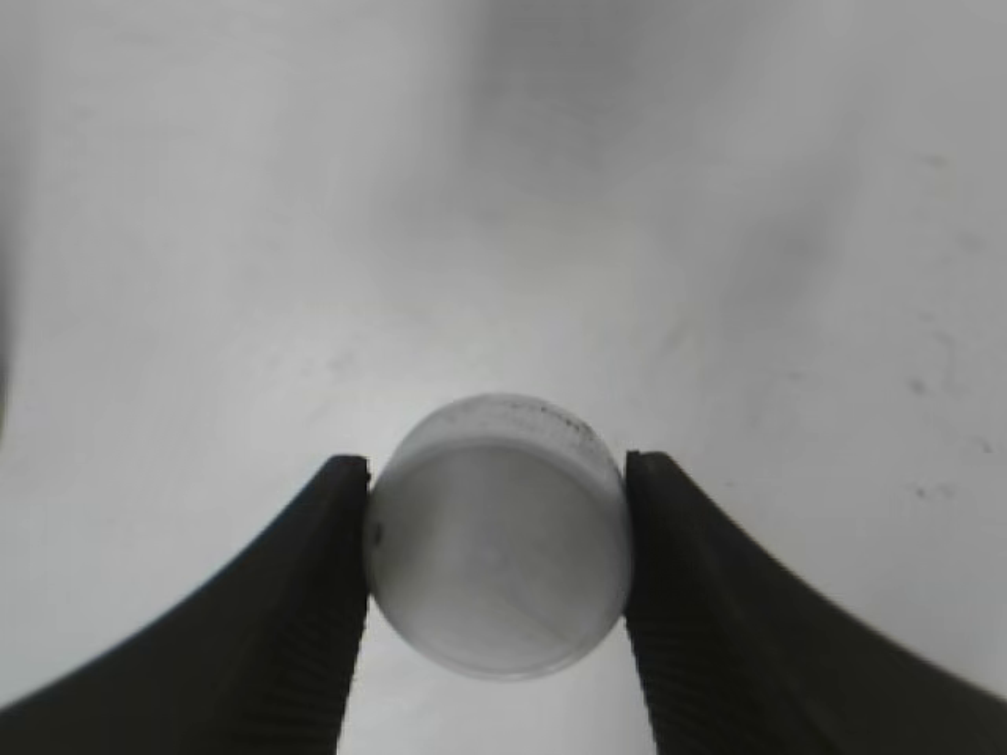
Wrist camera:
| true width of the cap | 4 centimetres. |
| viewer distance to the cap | 11 centimetres. |
